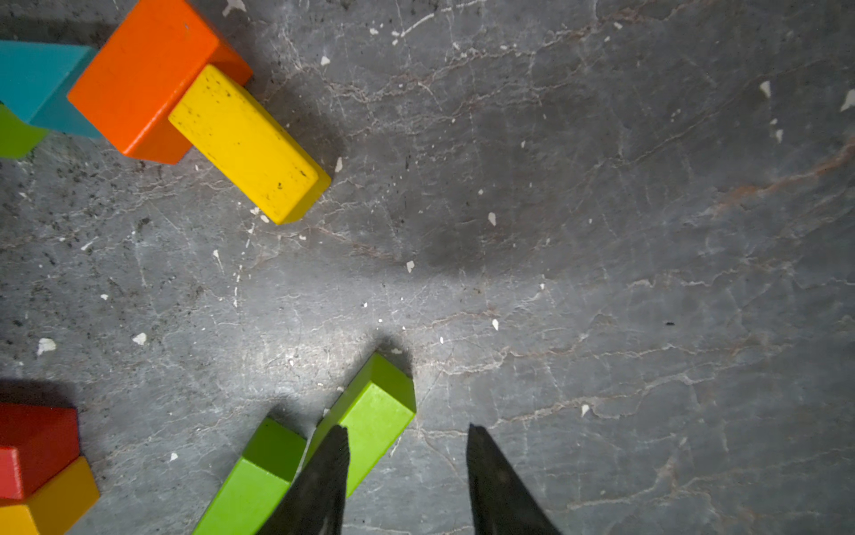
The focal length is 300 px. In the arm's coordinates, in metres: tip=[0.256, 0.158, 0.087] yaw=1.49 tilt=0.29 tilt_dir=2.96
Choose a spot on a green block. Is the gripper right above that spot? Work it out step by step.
Green block: at (375, 407)
Where the gripper would land: (411, 337)
Error right in the image ≈ -0.018 m
Error up in the image ≈ -0.023 m
Image right, in the arm's axes = (cos(yaw), sin(yaw)) = (cos(1.49), sin(1.49)) = (0.081, 0.997)
Image up, in the arm's axes = (-sin(yaw), cos(yaw)) = (-0.997, 0.081)
Move = error right × image right + error up × image up = -0.018 × (0.081, 0.997) + (-0.023) × (-0.997, 0.081) = (0.021, -0.020) m
New position = tip + move = (0.256, 0.158) + (0.021, -0.020) = (0.277, 0.138) m
Distance to move = √(0.021² + (-0.020)²) = 0.029 m
Lined up (within 0.02 m)? 0.029 ≥ 0.02, so no
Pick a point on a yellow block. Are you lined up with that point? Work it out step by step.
Yellow block: at (217, 116)
Where the gripper would land: (411, 337)
Error right in the image ≈ -0.080 m
Error up in the image ≈ 0.101 m
Image right, in the arm's axes = (cos(yaw), sin(yaw)) = (cos(1.49), sin(1.49)) = (0.081, 0.997)
Image up, in the arm's axes = (-sin(yaw), cos(yaw)) = (-0.997, 0.081)
Move = error right × image right + error up × image up = -0.080 × (0.081, 0.997) + 0.101 × (-0.997, 0.081) = (-0.107, -0.072) m
New position = tip + move = (0.256, 0.158) + (-0.107, -0.072) = (0.149, 0.086) m
Distance to move = √((-0.107)² + (-0.072)²) = 0.129 m
Lined up (within 0.02 m)? 0.129 ≥ 0.02, so no
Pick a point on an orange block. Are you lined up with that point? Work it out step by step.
Orange block: at (164, 43)
Where the gripper would land: (411, 337)
Error right in the image ≈ -0.096 m
Error up in the image ≈ 0.125 m
Image right, in the arm's axes = (cos(yaw), sin(yaw)) = (cos(1.49), sin(1.49)) = (0.081, 0.997)
Image up, in the arm's axes = (-sin(yaw), cos(yaw)) = (-0.997, 0.081)
Move = error right × image right + error up × image up = -0.096 × (0.081, 0.997) + 0.125 × (-0.997, 0.081) = (-0.132, -0.086) m
New position = tip + move = (0.256, 0.158) + (-0.132, -0.086) = (0.124, 0.072) m
Distance to move = √((-0.132)² + (-0.086)²) = 0.158 m
Lined up (within 0.02 m)? 0.158 ≥ 0.02, so no
